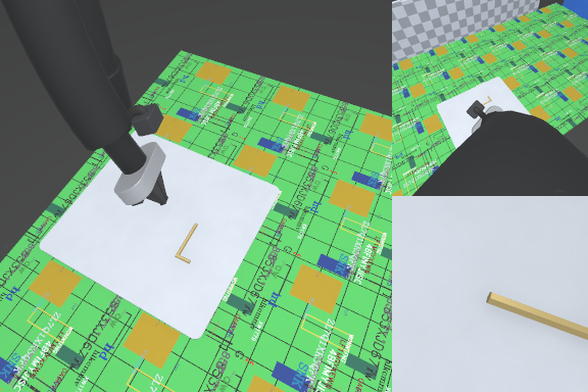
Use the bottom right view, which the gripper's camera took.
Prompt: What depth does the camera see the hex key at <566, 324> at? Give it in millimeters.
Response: Depth: 162 mm.

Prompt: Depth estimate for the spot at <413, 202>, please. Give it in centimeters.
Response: Depth: 16.6 cm.

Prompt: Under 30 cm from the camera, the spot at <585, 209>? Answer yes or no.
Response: yes

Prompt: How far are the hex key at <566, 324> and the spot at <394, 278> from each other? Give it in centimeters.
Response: About 7.2 cm.

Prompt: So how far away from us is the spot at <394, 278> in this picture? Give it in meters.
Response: 0.149 m from the camera.

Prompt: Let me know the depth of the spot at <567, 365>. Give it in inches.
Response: Estimated at 6.3 in.

